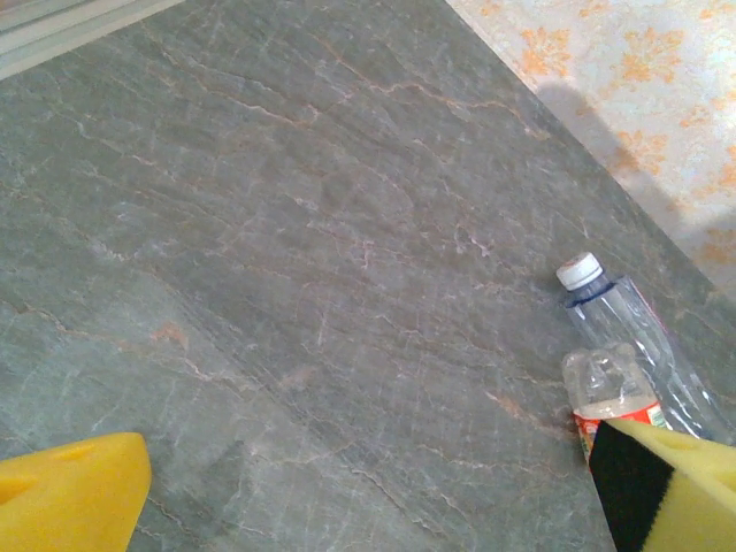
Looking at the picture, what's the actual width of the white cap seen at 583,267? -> Approx. 3 centimeters.
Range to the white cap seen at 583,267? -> Approx. 36 centimeters.
